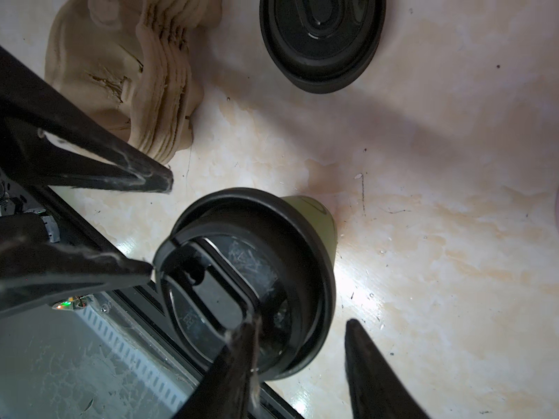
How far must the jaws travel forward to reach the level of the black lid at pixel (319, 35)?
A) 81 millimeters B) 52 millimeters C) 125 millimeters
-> C
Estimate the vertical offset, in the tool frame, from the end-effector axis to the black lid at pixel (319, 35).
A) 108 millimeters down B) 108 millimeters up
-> B
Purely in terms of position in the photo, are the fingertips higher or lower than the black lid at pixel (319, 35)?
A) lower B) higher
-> A
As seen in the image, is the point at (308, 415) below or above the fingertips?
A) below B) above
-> A
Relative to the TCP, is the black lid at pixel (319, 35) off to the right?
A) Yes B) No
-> A
